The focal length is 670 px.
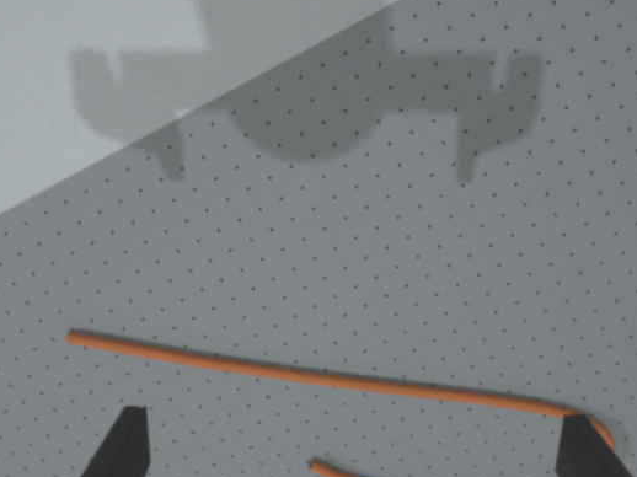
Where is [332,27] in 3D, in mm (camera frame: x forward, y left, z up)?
(255, -5, 80)

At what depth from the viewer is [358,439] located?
30.8cm

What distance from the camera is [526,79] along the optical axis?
0.261m

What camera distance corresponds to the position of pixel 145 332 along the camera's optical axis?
28.9cm

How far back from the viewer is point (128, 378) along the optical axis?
0.296m

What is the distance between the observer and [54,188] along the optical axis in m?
0.270

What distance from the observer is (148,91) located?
260 mm

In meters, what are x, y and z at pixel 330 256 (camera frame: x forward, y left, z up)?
(0.281, -0.005, -0.007)

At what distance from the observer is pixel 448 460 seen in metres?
0.312

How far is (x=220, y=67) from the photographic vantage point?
10.16 inches

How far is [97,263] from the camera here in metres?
0.280

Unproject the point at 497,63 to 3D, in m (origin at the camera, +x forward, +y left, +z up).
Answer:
(0.259, -0.069, 0.067)
